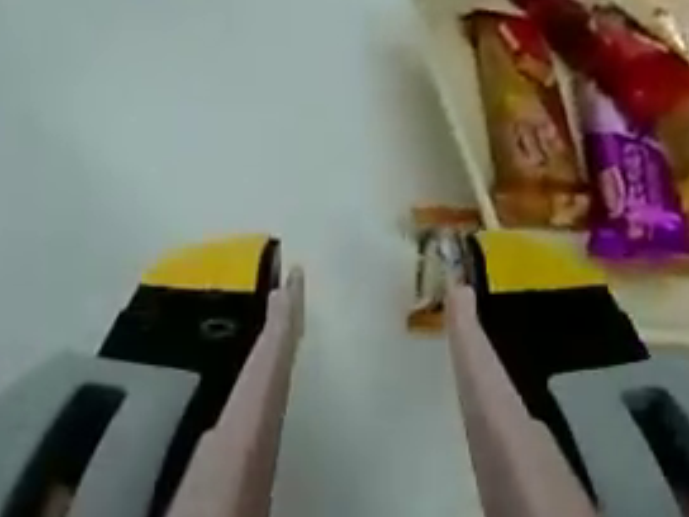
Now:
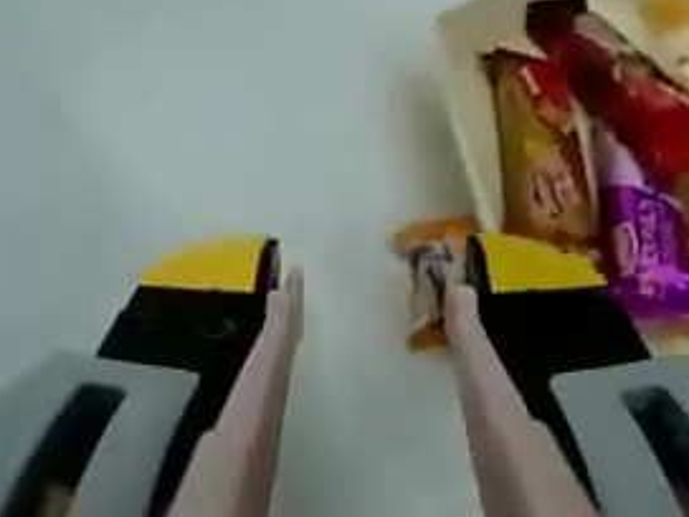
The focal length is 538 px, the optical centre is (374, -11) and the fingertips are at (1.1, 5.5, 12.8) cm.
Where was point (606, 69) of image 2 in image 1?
[582, 22]
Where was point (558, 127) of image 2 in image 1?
[539, 80]
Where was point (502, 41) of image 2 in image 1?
[480, 2]
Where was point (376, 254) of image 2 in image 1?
[370, 222]
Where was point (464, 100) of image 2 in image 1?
[447, 65]
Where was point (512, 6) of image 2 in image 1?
out of view
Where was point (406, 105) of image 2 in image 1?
[389, 78]
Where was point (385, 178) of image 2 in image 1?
[374, 147]
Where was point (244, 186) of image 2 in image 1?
[237, 173]
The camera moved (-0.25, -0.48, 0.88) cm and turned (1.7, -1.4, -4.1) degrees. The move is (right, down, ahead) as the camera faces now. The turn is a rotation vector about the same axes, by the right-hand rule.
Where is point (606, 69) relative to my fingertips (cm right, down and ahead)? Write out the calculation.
Same point in image 1: (582, 22)
Lens distortion: too large to triangulate
Depth by eye: about 18.1 cm
Right of the camera: about 8.5 cm
Down from the camera: about 2.9 cm
Offset = (right, down, depth) - fingertips = (8.5, 2.9, 18.1) - (1.1, 5.5, 12.8) = (7.4, -2.6, 5.3) cm
If I closed now, would that point be between the fingertips? no
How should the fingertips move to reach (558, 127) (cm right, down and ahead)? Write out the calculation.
Same point in image 1: (539, 80)
Lens distortion: too large to triangulate
Depth by eye: about 16.7 cm
Right of the camera: about 6.1 cm
Down from the camera: about 4.6 cm
Offset = (right, down, depth) - fingertips = (6.1, 4.6, 16.7) - (1.1, 5.5, 12.8) = (5.0, -0.9, 3.9) cm
If I closed now, would that point be between the fingertips? no
